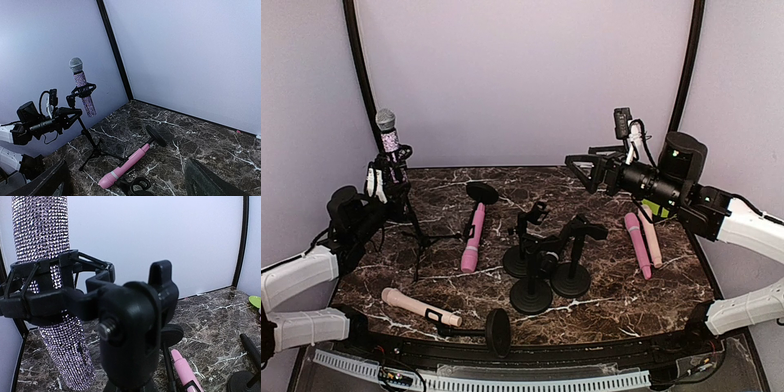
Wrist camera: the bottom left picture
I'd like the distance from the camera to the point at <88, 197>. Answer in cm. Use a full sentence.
The distance between the lens and the point at <88, 197> is 38.0 centimeters.
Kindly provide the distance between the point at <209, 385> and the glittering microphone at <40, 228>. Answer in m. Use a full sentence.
The actual distance between the point at <209, 385> and the glittering microphone at <40, 228> is close to 0.416 meters.
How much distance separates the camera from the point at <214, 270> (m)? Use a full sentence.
The point at <214, 270> has a depth from the camera of 0.702 meters.
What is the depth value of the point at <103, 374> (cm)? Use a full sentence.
The point at <103, 374> appears at a camera distance of 32.6 centimeters.
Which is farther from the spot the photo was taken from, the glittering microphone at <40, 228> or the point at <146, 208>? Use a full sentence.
Of the glittering microphone at <40, 228> and the point at <146, 208>, the one farther from the camera is the point at <146, 208>.
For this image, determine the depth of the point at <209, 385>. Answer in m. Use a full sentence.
From where the picture was taken, the point at <209, 385> is about 0.278 meters away.
